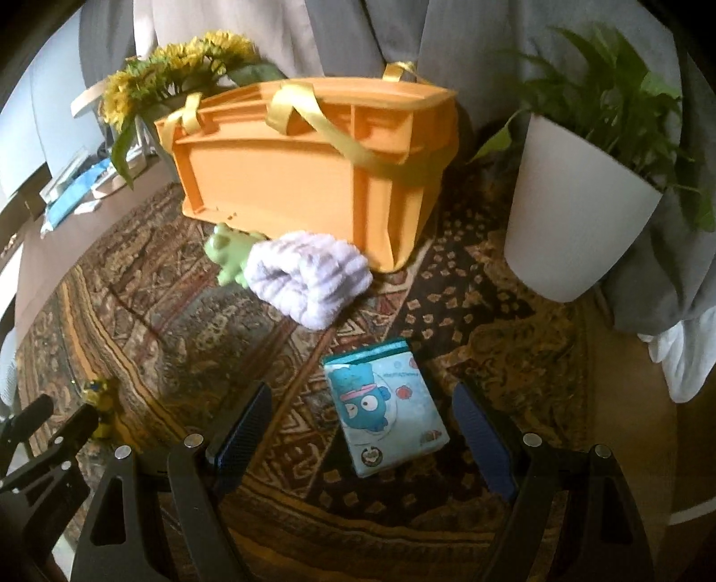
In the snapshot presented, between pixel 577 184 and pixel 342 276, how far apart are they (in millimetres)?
186

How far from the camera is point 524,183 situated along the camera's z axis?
193mm

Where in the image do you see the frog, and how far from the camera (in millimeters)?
[228,255], 208 millimeters

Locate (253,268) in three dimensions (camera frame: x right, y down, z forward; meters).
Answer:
(-0.080, -0.028, 0.189)

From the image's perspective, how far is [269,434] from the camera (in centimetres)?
15.2

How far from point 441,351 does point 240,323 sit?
0.509 feet

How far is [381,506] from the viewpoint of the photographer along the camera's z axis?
127 mm

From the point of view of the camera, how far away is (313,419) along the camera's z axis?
0.524 feet

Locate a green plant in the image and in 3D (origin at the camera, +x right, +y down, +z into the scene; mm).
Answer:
(577, 224), at (168, -65, 159)

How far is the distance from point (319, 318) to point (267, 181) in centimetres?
13.5

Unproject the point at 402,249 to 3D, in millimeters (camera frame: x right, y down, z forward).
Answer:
(34, -49, 228)

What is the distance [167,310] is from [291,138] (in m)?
0.183

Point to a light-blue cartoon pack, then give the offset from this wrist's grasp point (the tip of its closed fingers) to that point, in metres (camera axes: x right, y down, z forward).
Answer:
[385,412], offset (0.011, 0.018, 0.008)

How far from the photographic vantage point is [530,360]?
0.186 meters

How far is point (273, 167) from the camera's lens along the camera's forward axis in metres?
0.198

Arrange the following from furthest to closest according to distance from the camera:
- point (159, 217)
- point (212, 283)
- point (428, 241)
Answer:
point (159, 217), point (428, 241), point (212, 283)

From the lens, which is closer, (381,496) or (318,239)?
(381,496)

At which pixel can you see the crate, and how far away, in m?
(286, 179), 0.204 m

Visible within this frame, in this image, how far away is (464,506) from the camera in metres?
0.124

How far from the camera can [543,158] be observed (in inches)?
6.11

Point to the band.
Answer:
(308, 278)
